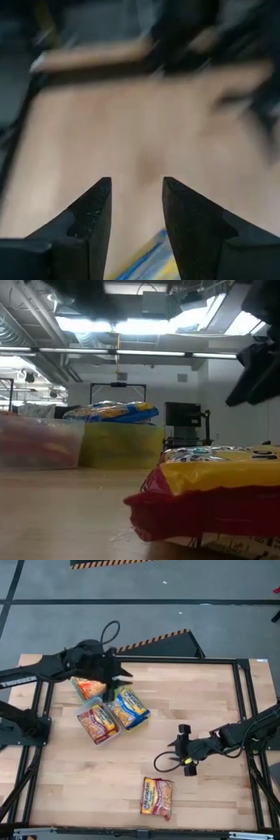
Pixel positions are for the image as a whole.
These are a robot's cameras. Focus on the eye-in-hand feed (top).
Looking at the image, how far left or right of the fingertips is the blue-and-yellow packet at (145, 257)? The lateral offset of the blue-and-yellow packet at (145, 257) from the gripper fingertips is 4 cm to the right.
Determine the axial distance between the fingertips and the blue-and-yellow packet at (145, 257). The fingertips would come level with the blue-and-yellow packet at (145, 257) after a forward move of 18 cm.
